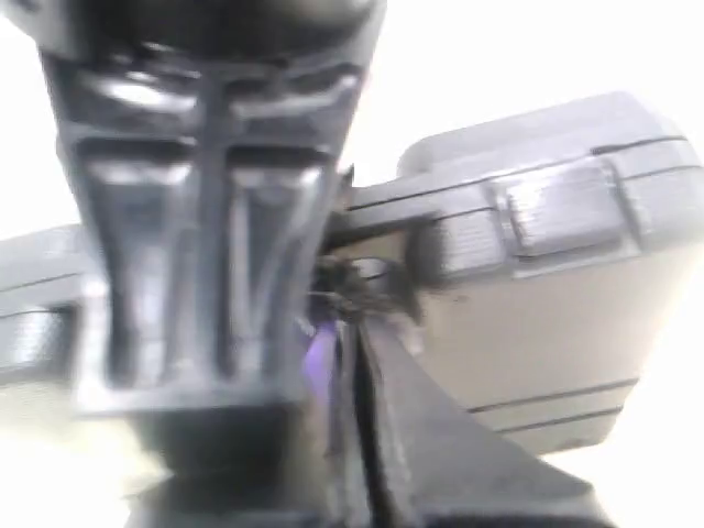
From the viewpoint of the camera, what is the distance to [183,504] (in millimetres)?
53

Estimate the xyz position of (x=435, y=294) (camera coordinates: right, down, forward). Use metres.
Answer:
(0.022, 0.014, 0.143)

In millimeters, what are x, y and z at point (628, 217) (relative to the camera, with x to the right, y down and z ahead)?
(68, -5, 134)

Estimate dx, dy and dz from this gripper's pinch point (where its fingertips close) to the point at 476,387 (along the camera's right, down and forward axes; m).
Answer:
(0.045, 0.023, 0.080)

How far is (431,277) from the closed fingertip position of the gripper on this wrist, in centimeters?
3.7

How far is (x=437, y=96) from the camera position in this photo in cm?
48.9

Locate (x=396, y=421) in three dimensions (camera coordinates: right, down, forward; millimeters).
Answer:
(6, 25, 75)

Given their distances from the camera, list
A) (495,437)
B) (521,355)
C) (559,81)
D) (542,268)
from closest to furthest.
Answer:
(495,437) < (542,268) < (521,355) < (559,81)

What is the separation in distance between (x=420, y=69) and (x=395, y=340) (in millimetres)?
451

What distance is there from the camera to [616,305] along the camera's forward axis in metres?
0.155

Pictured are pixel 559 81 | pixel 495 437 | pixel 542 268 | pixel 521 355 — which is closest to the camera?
pixel 495 437

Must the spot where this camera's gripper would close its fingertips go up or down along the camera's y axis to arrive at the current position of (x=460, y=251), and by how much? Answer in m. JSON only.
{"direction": "up", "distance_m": 0.029}

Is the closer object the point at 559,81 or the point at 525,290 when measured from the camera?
the point at 525,290

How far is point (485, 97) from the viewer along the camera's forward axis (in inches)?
18.65

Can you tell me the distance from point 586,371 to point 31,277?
0.187 meters

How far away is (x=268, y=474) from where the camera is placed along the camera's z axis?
0.061 metres

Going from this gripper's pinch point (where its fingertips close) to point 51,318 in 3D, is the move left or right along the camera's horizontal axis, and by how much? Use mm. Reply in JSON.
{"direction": "left", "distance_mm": 86}

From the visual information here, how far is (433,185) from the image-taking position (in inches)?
5.91

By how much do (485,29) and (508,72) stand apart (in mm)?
66

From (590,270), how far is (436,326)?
4.4cm

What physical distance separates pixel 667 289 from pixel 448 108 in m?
0.352

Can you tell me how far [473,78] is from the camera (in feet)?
1.608

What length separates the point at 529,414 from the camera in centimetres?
23.3

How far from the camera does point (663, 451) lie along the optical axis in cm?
29.5

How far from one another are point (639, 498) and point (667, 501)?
0.013 m

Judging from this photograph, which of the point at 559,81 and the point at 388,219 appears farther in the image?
the point at 559,81

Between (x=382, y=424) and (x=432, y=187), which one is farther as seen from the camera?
(x=432, y=187)
